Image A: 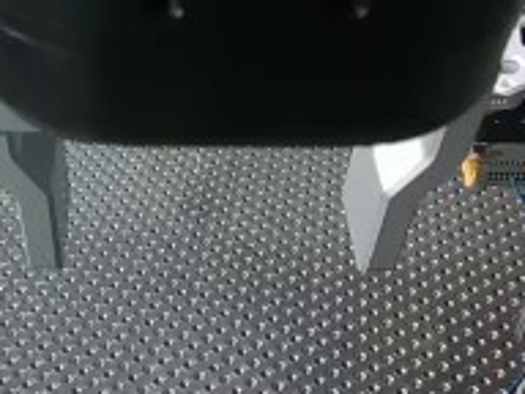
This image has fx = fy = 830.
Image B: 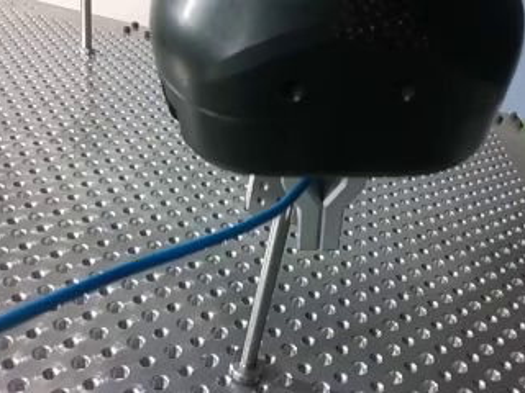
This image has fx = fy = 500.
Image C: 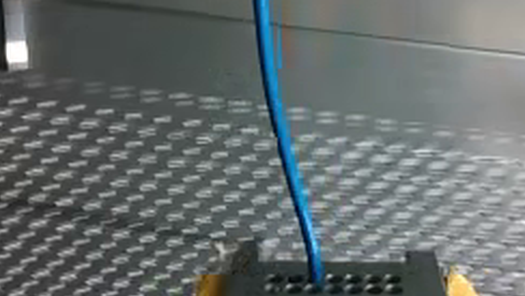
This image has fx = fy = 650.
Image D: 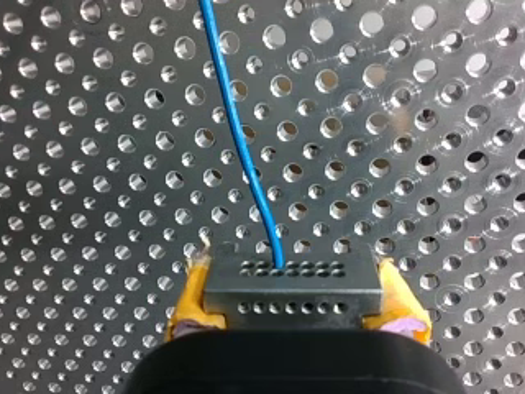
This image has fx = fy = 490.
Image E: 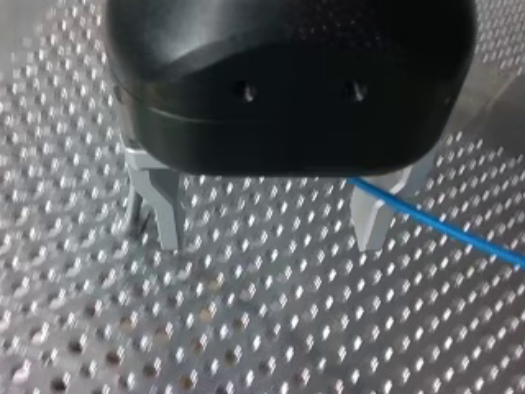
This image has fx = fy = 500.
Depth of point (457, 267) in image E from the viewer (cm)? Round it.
The depth is 36 cm.
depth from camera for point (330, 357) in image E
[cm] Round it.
About 29 cm.
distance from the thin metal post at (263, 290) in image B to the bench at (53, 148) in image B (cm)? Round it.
It's about 27 cm.
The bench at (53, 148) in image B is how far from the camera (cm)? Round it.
That's 42 cm.
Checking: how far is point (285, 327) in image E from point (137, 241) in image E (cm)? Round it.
Just about 10 cm.
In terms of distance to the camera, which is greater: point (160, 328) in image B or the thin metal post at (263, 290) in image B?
That would be point (160, 328) in image B.
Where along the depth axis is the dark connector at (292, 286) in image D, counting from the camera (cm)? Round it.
That's 12 cm.
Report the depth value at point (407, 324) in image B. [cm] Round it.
Its depth is about 31 cm.
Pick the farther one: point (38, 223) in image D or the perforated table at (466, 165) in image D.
Farther: point (38, 223) in image D
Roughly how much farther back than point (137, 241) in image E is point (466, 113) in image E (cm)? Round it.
18 cm, approximately.
